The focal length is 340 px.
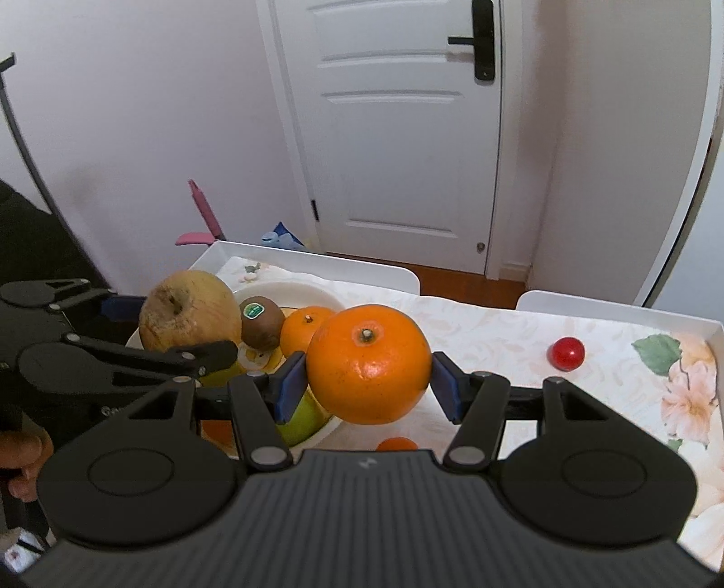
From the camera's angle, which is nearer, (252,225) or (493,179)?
(493,179)

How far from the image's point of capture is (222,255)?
0.422m

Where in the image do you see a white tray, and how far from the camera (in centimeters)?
[611, 307], 27.4 centimeters

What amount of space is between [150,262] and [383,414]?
89.3 centimetres

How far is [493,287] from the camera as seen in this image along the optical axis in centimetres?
137.1

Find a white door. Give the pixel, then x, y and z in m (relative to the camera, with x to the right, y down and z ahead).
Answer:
(398, 126), at (0.111, -0.532, 1.086)

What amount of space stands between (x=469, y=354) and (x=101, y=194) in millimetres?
824

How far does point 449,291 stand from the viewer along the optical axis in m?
1.385

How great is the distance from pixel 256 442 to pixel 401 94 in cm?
115.1

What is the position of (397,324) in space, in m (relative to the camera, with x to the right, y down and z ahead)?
(0.012, 0.017, 0.130)

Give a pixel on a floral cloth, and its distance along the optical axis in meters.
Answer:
(498, 335), 0.309 meters

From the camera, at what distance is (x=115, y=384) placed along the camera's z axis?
0.104 metres

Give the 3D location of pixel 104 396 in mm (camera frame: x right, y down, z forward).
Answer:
(-99, 44, 93)

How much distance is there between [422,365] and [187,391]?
0.083m

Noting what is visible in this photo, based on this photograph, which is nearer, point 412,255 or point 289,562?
point 289,562

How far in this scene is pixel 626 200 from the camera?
38.4 cm

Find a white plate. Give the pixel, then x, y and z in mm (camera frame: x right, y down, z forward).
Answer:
(290,289), at (-81, 10, 352)

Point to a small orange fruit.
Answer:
(396, 444)

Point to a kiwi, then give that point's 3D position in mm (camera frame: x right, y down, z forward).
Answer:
[260, 321], at (-99, 39, 303)

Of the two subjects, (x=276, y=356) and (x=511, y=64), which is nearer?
(x=276, y=356)

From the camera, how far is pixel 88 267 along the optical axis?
43.7cm

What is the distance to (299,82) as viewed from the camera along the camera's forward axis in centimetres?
107.2

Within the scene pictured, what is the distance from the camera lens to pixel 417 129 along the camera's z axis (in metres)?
1.071
